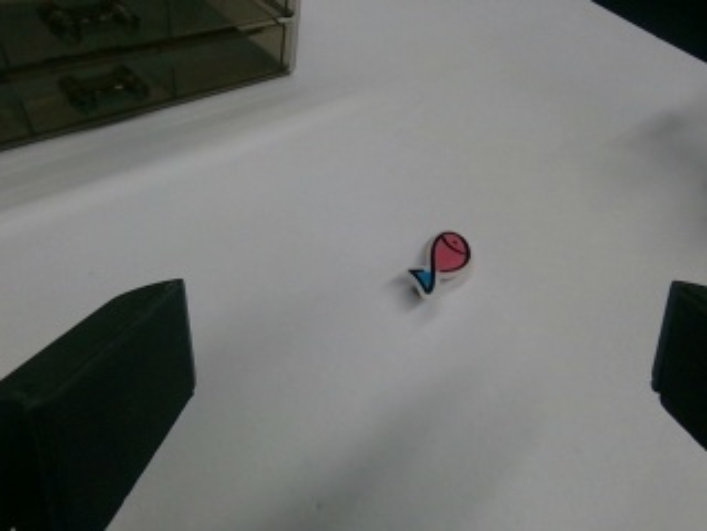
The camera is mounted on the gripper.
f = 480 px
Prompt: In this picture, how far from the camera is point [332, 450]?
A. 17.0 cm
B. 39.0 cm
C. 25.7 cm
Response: A.

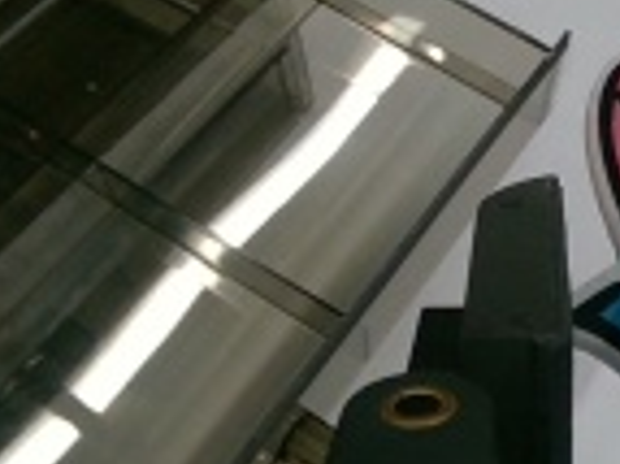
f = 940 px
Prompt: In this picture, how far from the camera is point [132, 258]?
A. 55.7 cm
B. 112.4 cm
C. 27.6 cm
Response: C.

